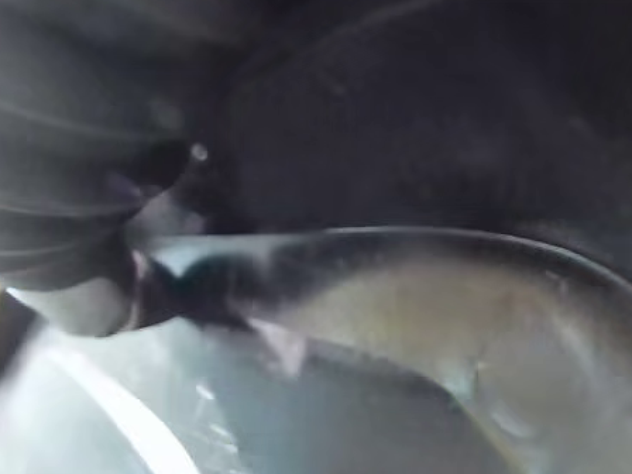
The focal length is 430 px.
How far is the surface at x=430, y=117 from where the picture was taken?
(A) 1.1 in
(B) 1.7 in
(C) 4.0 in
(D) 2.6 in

C

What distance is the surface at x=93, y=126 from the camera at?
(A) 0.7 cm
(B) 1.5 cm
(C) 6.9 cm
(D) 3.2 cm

C

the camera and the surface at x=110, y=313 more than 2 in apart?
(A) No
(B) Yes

B

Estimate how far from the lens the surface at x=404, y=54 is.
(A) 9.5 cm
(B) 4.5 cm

A

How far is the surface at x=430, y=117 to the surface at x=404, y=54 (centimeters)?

1.5 cm

